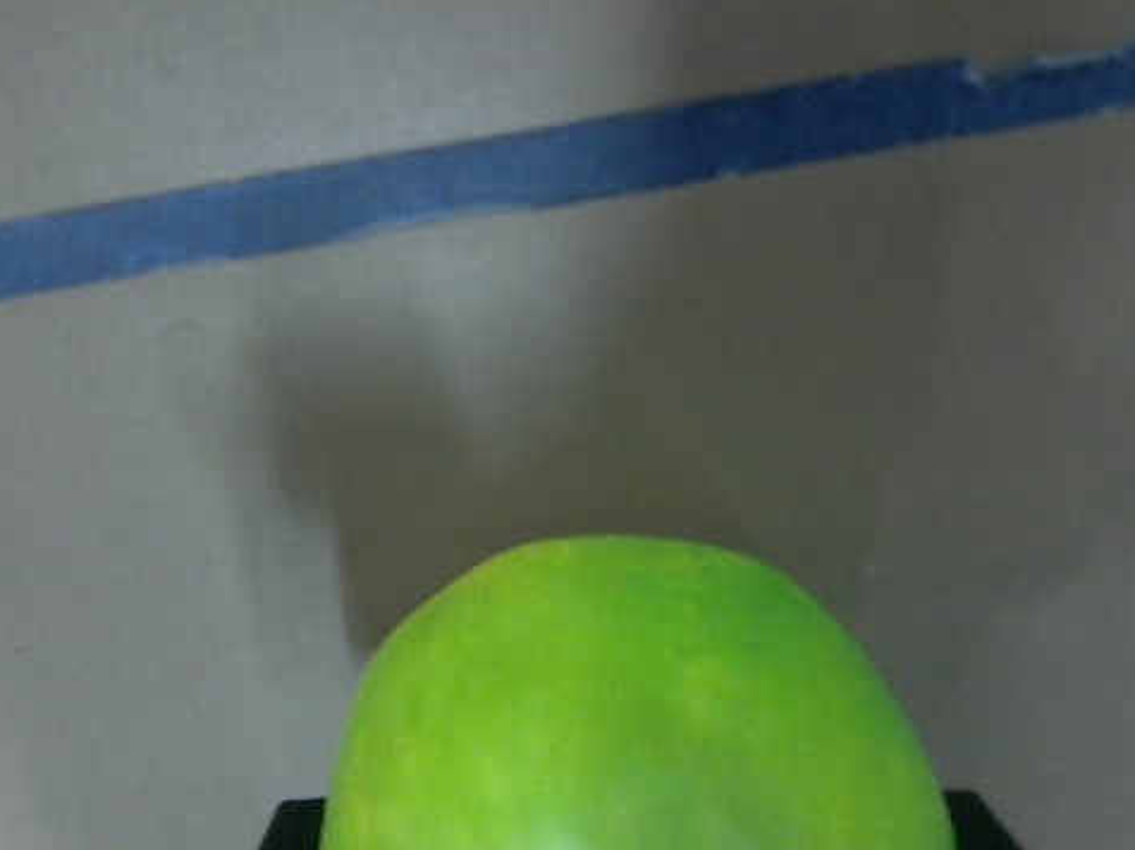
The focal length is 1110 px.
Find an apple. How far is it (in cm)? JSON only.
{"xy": [629, 784], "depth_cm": 11.9}
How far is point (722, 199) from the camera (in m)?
0.14
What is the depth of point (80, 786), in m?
0.18
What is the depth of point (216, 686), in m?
0.17
